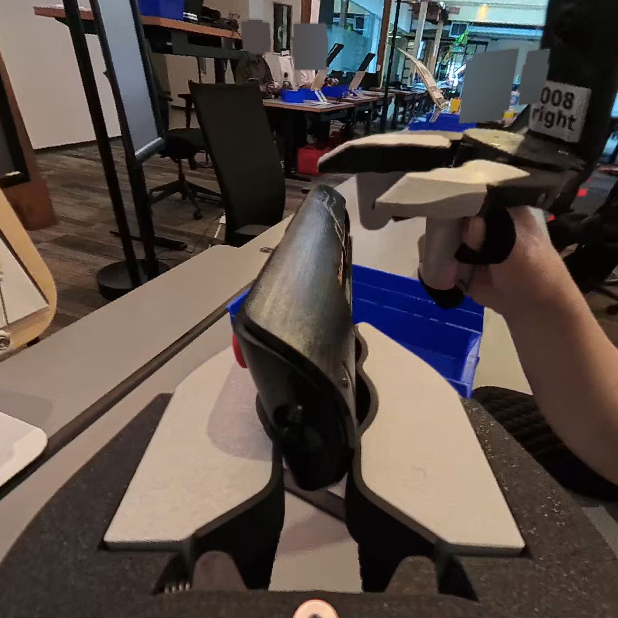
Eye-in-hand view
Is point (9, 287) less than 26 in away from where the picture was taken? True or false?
True.
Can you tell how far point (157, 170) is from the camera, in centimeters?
~442.8 cm.
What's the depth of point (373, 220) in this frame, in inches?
~10.8 in.
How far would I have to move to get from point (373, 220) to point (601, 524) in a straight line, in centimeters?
~36.2 cm.
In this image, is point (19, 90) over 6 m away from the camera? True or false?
False.
